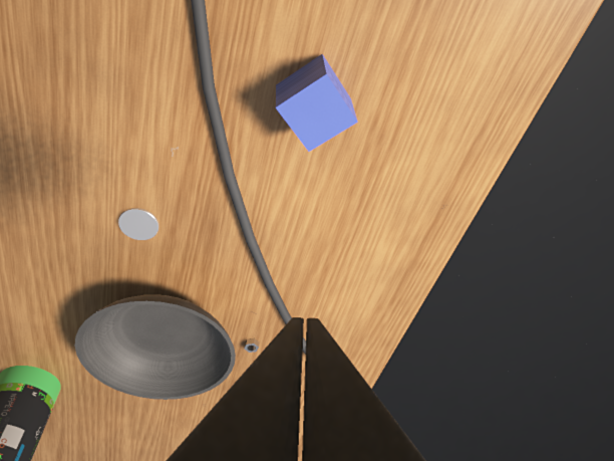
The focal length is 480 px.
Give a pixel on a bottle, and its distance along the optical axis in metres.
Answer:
[4, 435], 0.320 metres

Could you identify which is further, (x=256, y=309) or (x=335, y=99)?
(x=256, y=309)

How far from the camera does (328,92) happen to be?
0.211 meters

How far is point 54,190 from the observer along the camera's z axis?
267 mm

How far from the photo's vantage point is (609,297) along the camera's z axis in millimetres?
1648

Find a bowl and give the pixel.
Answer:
[156, 348]

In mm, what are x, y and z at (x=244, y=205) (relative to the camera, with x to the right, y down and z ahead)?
(-36, -15, 274)

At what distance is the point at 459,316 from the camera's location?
167.5cm

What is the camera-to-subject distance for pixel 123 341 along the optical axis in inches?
13.36

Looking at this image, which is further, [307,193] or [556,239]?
[556,239]

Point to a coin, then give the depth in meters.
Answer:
(138,224), 0.281 meters

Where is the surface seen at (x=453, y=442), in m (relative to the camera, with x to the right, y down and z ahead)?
(0.683, 0.983, 2.216)

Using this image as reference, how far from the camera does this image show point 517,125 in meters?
0.254

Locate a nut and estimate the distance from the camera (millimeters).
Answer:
(251, 344), 349 millimeters

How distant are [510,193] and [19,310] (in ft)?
4.265

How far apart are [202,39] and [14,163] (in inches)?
4.99

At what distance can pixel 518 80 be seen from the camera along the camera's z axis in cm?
23.9

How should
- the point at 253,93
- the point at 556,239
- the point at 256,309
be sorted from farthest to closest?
the point at 556,239 → the point at 256,309 → the point at 253,93

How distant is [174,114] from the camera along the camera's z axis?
0.796 feet

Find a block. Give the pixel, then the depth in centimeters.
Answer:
(315,103), 21.3 centimeters

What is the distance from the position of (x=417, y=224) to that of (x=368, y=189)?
0.042 metres

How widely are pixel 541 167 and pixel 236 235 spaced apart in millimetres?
1238
